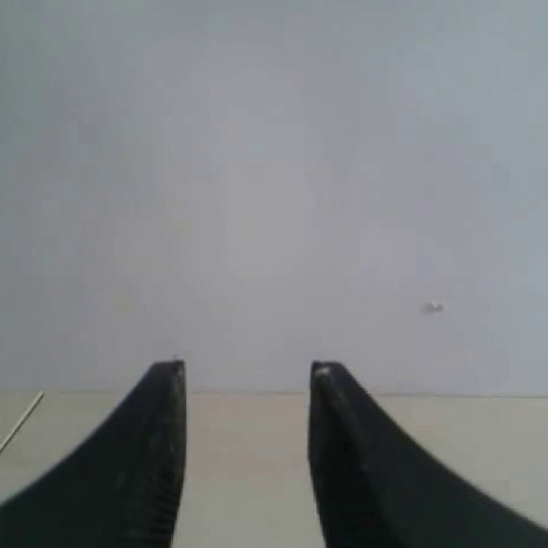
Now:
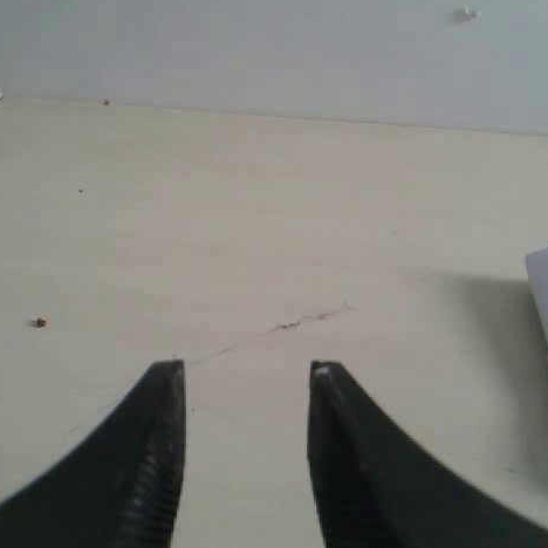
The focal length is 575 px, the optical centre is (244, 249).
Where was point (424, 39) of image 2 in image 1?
[400, 329]
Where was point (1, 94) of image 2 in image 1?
[39, 393]
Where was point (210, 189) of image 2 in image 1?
[227, 494]
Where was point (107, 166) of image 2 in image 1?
hidden
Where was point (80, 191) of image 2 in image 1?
hidden
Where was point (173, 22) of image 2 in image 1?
[187, 330]
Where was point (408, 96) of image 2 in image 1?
[395, 373]
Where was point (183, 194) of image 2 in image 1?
[203, 505]
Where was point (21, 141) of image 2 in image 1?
[57, 450]
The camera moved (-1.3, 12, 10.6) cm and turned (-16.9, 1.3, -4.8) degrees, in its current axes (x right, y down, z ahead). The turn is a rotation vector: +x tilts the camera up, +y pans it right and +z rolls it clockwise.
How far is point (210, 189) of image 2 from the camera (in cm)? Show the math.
Same point in image 1: (227, 494)
Lens distortion: small
With the camera's turn undone = (227, 494) rotated by (16.9, -1.3, 4.8) degrees = (203, 309)
Disparity in y = 309 - 189 = 120 px
Pixels from centre = 309 - 249 = 60 px
Depth = (focal length * move down - pixels from centre * move ahead) / disparity = (575 * 12 - 60 * 10.6) / 120 = (6900 - 636) / 120 = 6264 / 120 = 52.2 cm
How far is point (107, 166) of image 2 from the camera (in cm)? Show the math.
Same point in image 1: hidden, so can't triangulate
Depth by eye: about 55.8 cm
